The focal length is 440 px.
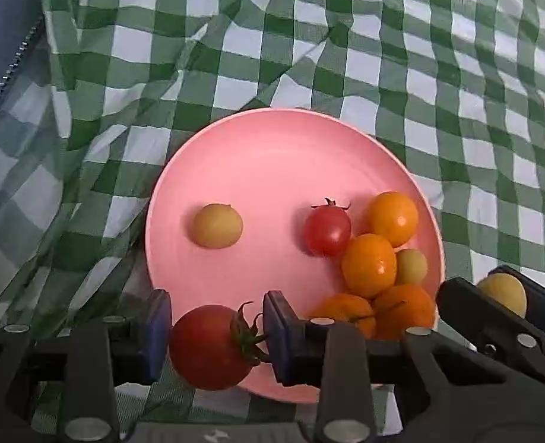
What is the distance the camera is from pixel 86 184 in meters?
0.264

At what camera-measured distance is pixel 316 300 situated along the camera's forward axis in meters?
0.280

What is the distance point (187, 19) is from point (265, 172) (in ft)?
0.543

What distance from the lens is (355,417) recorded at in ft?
0.216

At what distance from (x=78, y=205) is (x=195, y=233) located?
7.6cm

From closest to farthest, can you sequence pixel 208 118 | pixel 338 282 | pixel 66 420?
pixel 66 420
pixel 338 282
pixel 208 118

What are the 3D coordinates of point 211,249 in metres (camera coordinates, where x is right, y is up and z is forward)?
(-0.038, -0.017, 0.272)

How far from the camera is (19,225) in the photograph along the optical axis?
0.745 feet

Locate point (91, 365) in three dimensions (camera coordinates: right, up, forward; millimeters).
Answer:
(-34, -28, 76)

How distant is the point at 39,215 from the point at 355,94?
272mm

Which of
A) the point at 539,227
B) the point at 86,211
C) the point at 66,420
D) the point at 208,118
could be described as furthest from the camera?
the point at 539,227

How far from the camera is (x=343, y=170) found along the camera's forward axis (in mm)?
320

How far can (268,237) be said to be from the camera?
29.0 centimetres

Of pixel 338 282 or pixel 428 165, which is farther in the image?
pixel 428 165

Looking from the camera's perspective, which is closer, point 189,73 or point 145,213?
point 145,213

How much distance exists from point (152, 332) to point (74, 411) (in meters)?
0.042

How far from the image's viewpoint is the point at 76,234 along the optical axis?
0.828 ft

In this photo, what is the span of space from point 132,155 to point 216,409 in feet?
0.579

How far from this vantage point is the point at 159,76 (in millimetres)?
324

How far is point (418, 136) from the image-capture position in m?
0.369

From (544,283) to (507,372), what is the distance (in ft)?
1.055

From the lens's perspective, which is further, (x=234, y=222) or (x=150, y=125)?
(x=150, y=125)

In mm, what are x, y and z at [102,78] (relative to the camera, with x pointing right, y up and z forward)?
(-128, 109, 306)
